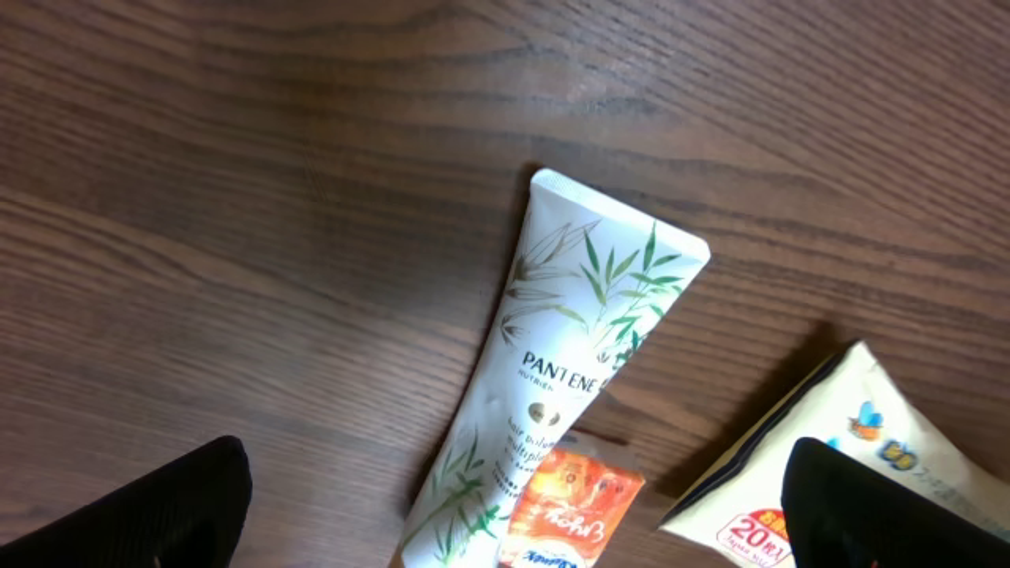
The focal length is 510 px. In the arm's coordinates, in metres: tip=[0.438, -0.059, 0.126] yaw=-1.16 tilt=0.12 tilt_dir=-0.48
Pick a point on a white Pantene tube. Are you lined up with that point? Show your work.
White Pantene tube: at (605, 265)
Where the gripper would land: (475, 249)
Gap right in the image ≈ 0.048 m
Gap up in the image ≈ 0.002 m
Image right, in the arm's axes = (cos(yaw), sin(yaw)) = (cos(-1.16), sin(-1.16)) = (0.399, -0.917)
Image up, in the arm's axes = (-sin(yaw), cos(yaw)) = (0.917, 0.399)
Move = gap right × image right + gap up × image up = 0.048 × (0.399, -0.917) + 0.002 × (0.917, 0.399) = (0.021, -0.043) m
Goal = tip + move = (0.438, -0.059) + (0.021, -0.043) = (0.459, -0.102) m
Distance to move = √(0.021² + (-0.043)²) = 0.048 m
Lined up (within 0.02 m)? 0.048 ≥ 0.02, so no
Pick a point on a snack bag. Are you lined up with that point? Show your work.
Snack bag: at (846, 409)
Where the gripper would land: (475, 249)
Gap right in the image ≈ 0.167 m
Gap up in the image ≈ -0.070 m
Image right, in the arm's axes = (cos(yaw), sin(yaw)) = (cos(-1.16), sin(-1.16)) = (0.399, -0.917)
Image up, in the arm's axes = (-sin(yaw), cos(yaw)) = (0.917, 0.399)
Move = gap right × image right + gap up × image up = 0.167 × (0.399, -0.917) + (-0.070) × (0.917, 0.399) = (0.002, -0.181) m
Goal = tip + move = (0.438, -0.059) + (0.002, -0.181) = (0.440, -0.240) m
Distance to move = √(0.002² + (-0.181)²) = 0.181 m
Lined up (within 0.02 m)? 0.181 ≥ 0.02, so no
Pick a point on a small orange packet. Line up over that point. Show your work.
Small orange packet: at (584, 486)
Where the gripper would land: (475, 249)
Gap right in the image ≈ 0.048 m
Gap up in the image ≈ -0.106 m
Image right, in the arm's axes = (cos(yaw), sin(yaw)) = (cos(-1.16), sin(-1.16)) = (0.399, -0.917)
Image up, in the arm's axes = (-sin(yaw), cos(yaw)) = (0.917, 0.399)
Move = gap right × image right + gap up × image up = 0.048 × (0.399, -0.917) + (-0.106) × (0.917, 0.399) = (-0.078, -0.086) m
Goal = tip + move = (0.438, -0.059) + (-0.078, -0.086) = (0.360, -0.145) m
Distance to move = √((-0.078)² + (-0.086)²) = 0.116 m
Lined up before moving (within 0.02 m)? 0.116 ≥ 0.02, so no
